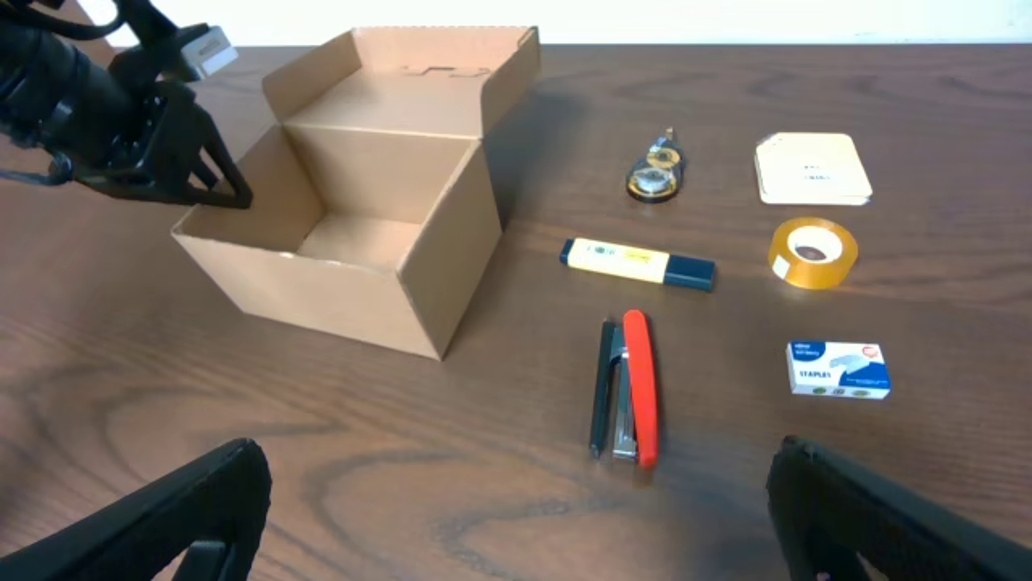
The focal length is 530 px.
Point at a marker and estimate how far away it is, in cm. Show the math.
Pixel: (657, 267)
Edges: (563, 250), (714, 277)
Apparent size = √((714 - 563)² + (277 - 250)²) = 153 px
Physical size ≈ 11.4 cm
Depth = focal length · physical size / apparent size = 530 · 11.4 / 153 = 39.5 cm
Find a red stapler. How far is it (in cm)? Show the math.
Pixel: (624, 347)
Edges: (624, 318), (624, 459)
Apparent size = 459 - 318 = 141 px
Physical size ≈ 9.3 cm
Depth = focal length · physical size / apparent size = 530 · 9.3 / 141 = 35.0 cm
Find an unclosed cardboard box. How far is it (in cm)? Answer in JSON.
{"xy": [407, 115], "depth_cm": 42.9}
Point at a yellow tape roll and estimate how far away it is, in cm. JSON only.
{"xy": [815, 250], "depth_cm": 37.4}
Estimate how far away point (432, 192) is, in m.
0.446
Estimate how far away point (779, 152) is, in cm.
44.8
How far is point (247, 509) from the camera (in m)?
0.089
